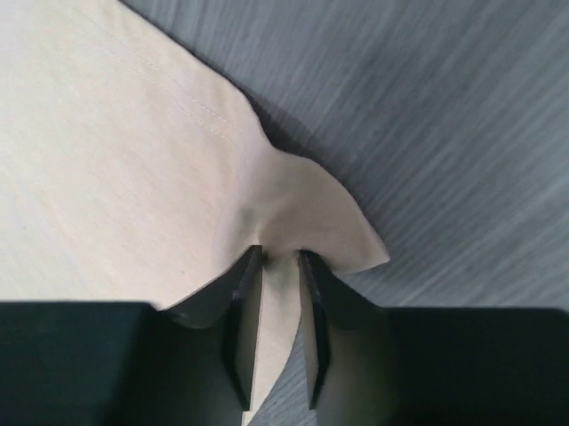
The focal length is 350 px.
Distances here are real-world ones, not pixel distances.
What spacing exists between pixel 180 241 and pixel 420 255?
0.404 ft

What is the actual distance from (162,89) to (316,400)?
0.138m

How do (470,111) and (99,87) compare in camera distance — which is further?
(99,87)

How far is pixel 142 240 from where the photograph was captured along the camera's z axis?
20.4 cm

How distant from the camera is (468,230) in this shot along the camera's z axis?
0.379 feet

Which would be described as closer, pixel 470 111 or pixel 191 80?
pixel 470 111

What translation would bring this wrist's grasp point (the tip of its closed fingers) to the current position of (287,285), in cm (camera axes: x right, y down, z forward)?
(0.4, 1.4, 0.5)

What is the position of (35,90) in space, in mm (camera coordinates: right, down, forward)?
(-145, -71, 199)

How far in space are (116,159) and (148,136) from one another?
32 mm

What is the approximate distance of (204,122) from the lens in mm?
150

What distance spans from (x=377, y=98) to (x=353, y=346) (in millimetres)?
88

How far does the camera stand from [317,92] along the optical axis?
12.2cm

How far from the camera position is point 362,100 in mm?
116

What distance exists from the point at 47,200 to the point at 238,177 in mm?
172

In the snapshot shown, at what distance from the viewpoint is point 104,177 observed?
0.199 metres

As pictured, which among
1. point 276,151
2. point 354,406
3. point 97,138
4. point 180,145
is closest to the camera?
point 354,406

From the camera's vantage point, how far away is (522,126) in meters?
0.098

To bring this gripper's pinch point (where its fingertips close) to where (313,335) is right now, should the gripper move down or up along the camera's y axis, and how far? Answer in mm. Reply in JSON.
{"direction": "down", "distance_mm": 20}

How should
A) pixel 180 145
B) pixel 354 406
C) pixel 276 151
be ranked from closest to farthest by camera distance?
pixel 354 406, pixel 276 151, pixel 180 145

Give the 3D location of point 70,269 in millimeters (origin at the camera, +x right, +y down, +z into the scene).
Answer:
(-164, 43, 263)

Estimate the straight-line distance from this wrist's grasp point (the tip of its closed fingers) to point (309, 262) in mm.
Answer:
30

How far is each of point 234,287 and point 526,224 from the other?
91 millimetres

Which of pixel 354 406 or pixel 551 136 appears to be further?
pixel 551 136

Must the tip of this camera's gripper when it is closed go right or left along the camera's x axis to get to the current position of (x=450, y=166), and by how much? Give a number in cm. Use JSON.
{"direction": "right", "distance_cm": 5.5}

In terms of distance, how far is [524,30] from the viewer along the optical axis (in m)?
0.090

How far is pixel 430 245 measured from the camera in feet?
0.406

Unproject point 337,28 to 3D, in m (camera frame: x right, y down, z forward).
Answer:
(0.017, -0.059, 0.111)
